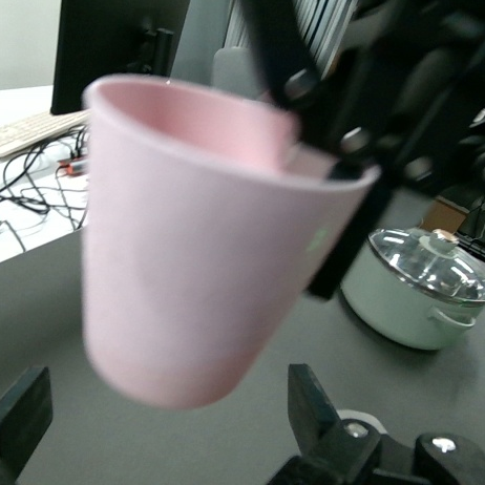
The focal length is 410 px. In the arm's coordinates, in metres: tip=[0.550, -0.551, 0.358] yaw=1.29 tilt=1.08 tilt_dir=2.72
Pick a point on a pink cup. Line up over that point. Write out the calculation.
Pink cup: pixel (217, 216)
Where the gripper would land: (171, 391)
Offset right in the image ~ -0.004 m
Offset up in the image ~ -0.005 m (as if seen from straight overhead; perspective puts the point's pixel above the landing spot)
Image right, in the arm's axes = (cos(yaw), sin(yaw)) = (cos(1.29), sin(1.29)) = (0.277, 0.961)
Image up, in the arm's axes = (-sin(yaw), cos(yaw)) = (-0.961, 0.277)
Move = offset right * image right + offset up * image up = -0.004 * (0.277, 0.961) + (-0.005) * (-0.961, 0.277) = (0.004, -0.005) m
Target = tip + move = (0.550, -0.551) + (0.004, -0.005) = (0.554, -0.556) m
Distance to move = sqrt(0.004**2 + (-0.005)**2) = 0.006 m
Lined up to begin with (within 0.02 m)? 0.006 < 0.02, so yes
